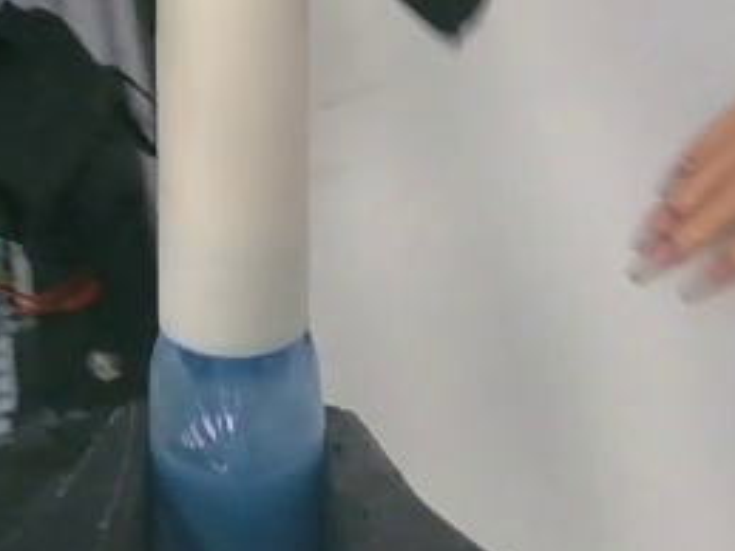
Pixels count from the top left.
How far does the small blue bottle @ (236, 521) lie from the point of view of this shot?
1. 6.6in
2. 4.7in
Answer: 2.
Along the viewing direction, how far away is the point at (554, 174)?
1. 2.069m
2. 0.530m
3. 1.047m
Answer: 2.
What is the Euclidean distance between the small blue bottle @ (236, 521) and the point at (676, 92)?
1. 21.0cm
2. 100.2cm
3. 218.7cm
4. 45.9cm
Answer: 4.
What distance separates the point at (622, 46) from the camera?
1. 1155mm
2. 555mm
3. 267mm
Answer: 2.
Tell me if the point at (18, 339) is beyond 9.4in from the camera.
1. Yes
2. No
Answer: 1.
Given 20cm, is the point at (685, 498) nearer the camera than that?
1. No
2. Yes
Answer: 1.
